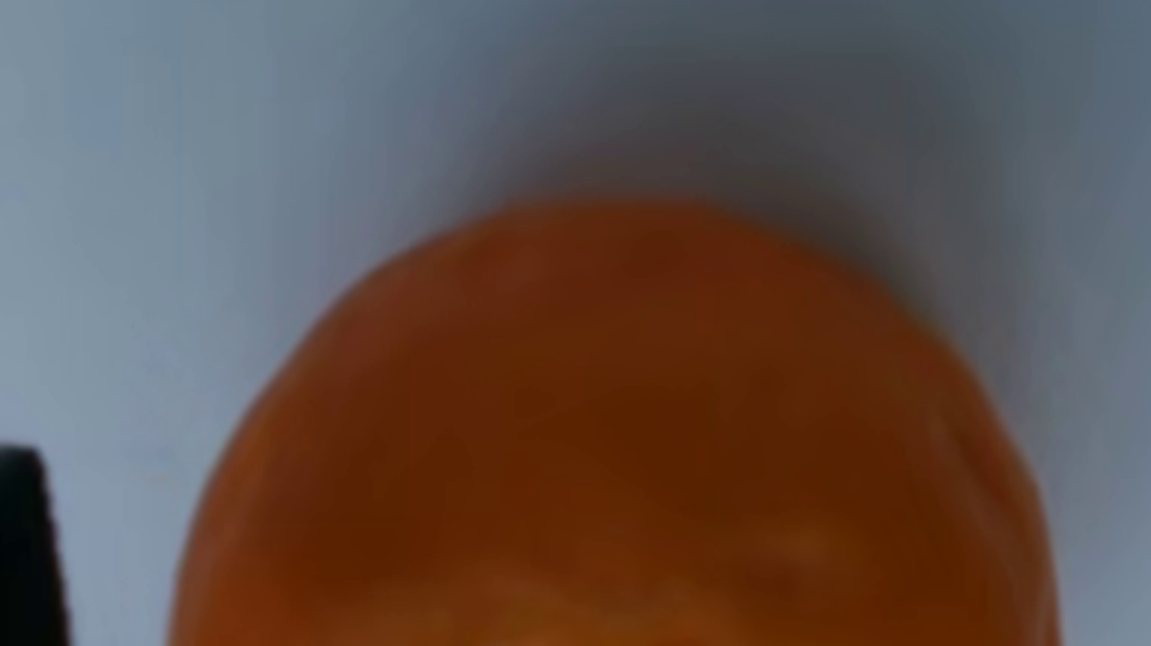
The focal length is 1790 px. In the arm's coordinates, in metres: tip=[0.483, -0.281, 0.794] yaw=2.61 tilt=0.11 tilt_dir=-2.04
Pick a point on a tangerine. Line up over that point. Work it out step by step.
Tangerine: pixel (614, 500)
Where the gripper would land: (756, 428)
Error right in the image ≈ -0.010 m
Error up in the image ≈ -0.003 m
Image right, in the arm's axes = (cos(yaw), sin(yaw)) = (cos(2.61), sin(2.61)) = (-0.862, 0.507)
Image up, in the arm's axes = (-sin(yaw), cos(yaw)) = (-0.507, -0.862)
Move = error right × image right + error up × image up = -0.010 × (-0.862, 0.507) + (-0.003) × (-0.507, -0.862) = (0.010, -0.002) m
Target = tip + move = (0.483, -0.281) + (0.010, -0.002) = (0.493, -0.283) m
Length of the move = √(0.010² + (-0.002)²) = 0.010 m
Lined up already (within 0.02 m)? 0.010 < 0.02, so yes
